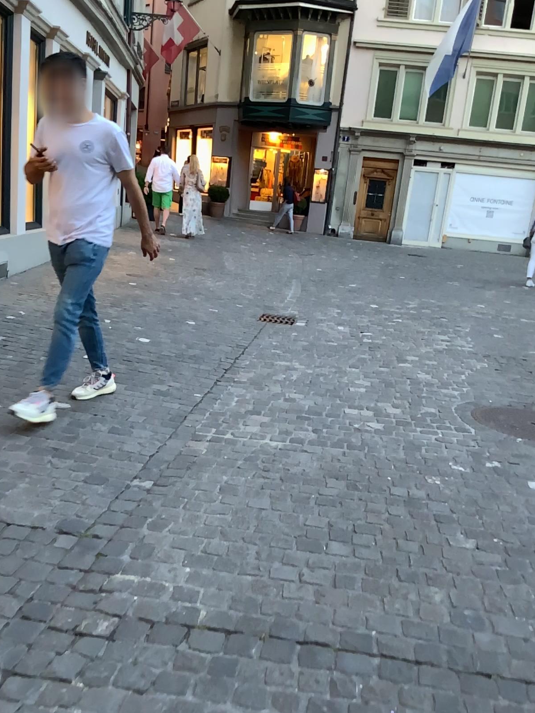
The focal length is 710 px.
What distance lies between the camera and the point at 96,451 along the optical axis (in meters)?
3.24

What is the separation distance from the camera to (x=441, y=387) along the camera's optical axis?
481 cm

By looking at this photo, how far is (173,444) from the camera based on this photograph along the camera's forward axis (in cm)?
344

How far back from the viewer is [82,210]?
3.46 m

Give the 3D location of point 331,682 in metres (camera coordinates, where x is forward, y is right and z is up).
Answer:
(1.82, 0.16, -0.84)

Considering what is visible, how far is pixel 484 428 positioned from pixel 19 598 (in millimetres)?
2850

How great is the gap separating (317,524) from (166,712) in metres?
1.15

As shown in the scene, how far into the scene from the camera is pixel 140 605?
2.10 m

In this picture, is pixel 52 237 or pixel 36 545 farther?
pixel 52 237

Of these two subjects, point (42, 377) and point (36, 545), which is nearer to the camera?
point (36, 545)

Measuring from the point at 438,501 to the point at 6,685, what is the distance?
6.24 ft

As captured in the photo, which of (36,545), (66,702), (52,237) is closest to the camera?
(66,702)

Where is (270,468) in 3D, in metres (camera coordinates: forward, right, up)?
(3.26, 0.01, -0.51)

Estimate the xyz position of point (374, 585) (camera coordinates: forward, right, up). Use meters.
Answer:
(2.31, 0.35, -0.75)

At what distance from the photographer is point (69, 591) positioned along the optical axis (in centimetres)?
213

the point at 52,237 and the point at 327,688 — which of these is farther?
the point at 52,237

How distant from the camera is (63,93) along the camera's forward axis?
329cm

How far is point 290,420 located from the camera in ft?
12.9

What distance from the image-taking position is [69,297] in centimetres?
348

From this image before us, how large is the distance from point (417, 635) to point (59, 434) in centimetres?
199

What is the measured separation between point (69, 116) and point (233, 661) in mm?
2618

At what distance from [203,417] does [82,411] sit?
642mm

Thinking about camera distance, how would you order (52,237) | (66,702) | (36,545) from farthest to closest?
(52,237) > (36,545) > (66,702)
